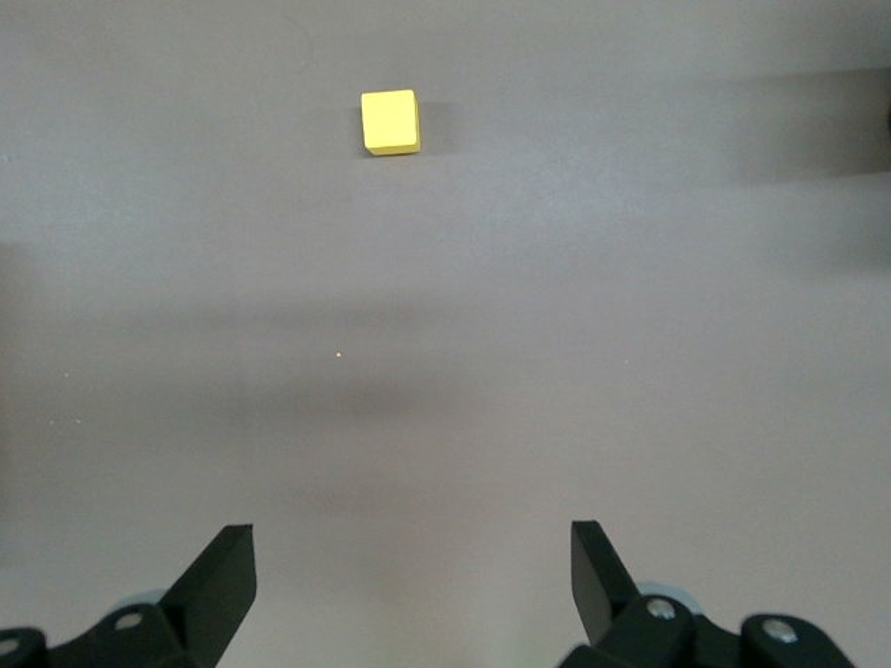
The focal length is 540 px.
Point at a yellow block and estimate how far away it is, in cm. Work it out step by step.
Location: (391, 124)
Edge pixels: (364, 124), (418, 121)
Size in the image = sqrt((418 - 364)^2 + (124 - 121)^2) = 54 px
Real size ≈ 5.1 cm
Distance = focal length * real size / size in the image = 540 * 5.1 / 54 = 51.0 cm
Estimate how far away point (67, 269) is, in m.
0.589
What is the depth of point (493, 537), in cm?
62.2
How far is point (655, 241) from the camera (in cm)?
55.9
